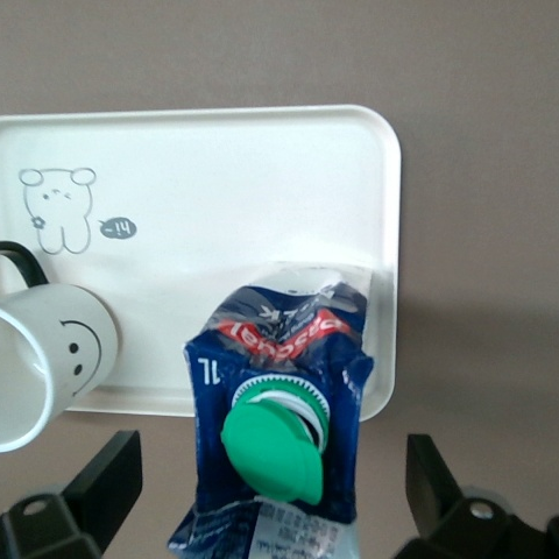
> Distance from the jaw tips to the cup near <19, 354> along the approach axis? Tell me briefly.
Around 16.7 cm forward.
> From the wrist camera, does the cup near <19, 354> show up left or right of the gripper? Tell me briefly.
Left, that's it.
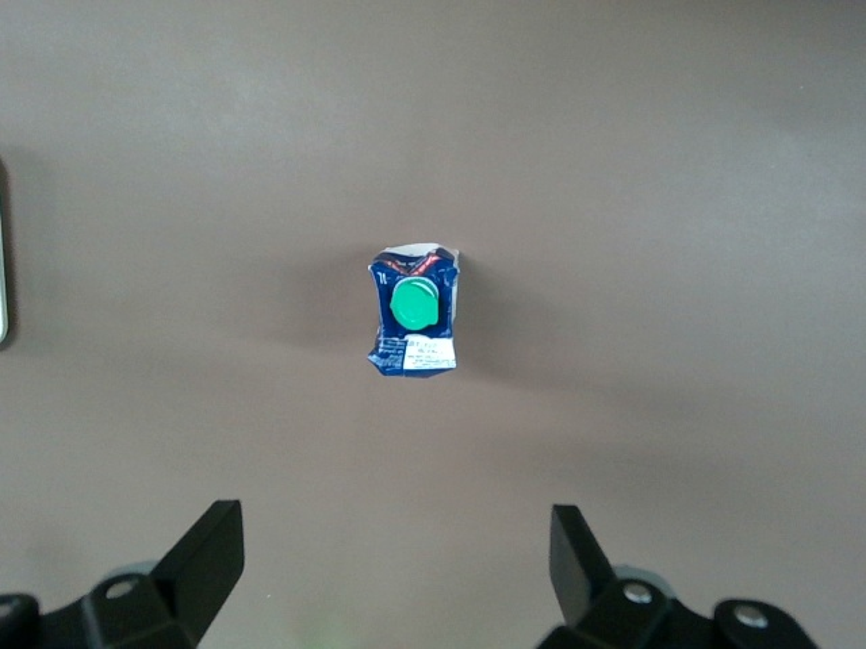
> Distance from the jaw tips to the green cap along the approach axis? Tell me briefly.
Around 18.2 cm forward.
